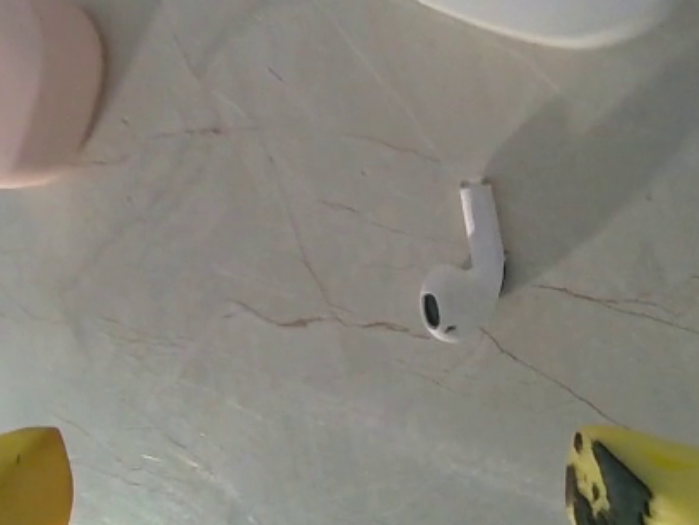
left or right: which way should the white earbud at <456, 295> move to be centred horizontally in the shot? Answer: left
If the white earbud were slid to the pale pink case at <29, 60>, which way would it move in the image, down or up? Answer: up
do the fingertips overshoot the white earbud when the gripper goes 10 cm forward? Yes or no? Answer: yes
Relative position in the image: is the white earbud right or left of the pale pink case at <29, 60>? Answer: right
